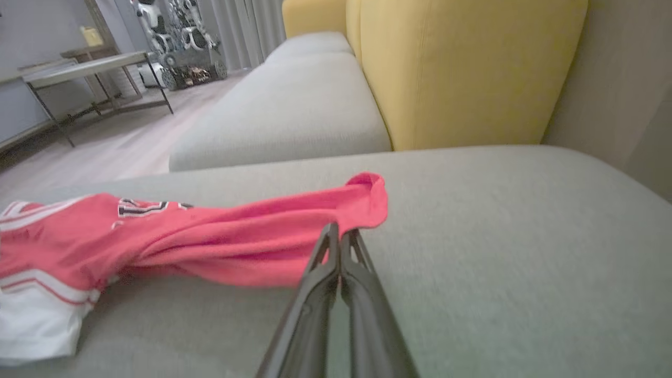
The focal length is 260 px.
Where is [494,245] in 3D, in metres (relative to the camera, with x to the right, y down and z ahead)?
(0.151, 0.034, 0.245)

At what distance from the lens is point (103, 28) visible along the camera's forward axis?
94.39 inches

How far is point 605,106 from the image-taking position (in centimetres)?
42.1

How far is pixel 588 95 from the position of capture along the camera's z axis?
445 mm

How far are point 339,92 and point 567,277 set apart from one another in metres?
0.723

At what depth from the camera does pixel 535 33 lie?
0.413 metres

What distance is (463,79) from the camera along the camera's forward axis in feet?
1.520

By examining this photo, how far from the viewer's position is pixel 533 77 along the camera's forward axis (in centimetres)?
45.7

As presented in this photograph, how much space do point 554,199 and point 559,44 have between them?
329mm

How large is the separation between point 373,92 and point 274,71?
50.4cm

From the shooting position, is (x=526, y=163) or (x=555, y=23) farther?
(x=555, y=23)

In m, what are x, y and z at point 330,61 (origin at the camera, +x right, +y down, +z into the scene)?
(-0.030, -0.673, 1.163)

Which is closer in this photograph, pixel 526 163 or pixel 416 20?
pixel 526 163

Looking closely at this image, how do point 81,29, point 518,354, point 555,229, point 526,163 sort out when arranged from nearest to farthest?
point 518,354
point 555,229
point 526,163
point 81,29

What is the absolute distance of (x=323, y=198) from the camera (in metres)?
0.195

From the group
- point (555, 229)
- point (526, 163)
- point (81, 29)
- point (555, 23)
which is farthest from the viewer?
point (81, 29)

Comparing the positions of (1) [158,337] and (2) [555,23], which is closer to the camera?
(1) [158,337]

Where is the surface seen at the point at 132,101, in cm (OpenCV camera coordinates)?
(-213.4, -114.0, 262.2)

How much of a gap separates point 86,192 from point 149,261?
0.358 m

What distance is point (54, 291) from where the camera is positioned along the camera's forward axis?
20.9 centimetres

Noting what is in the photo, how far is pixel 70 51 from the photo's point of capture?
2090mm

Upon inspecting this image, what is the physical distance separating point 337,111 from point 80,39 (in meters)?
3.335

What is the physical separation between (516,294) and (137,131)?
93.38 inches
